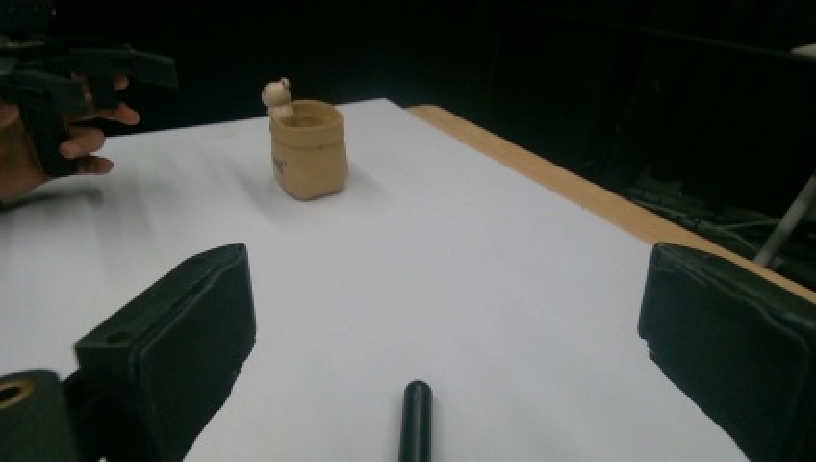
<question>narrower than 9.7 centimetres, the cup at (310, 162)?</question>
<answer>yep</answer>
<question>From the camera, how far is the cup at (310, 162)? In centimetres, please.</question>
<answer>around 39.8 centimetres</answer>
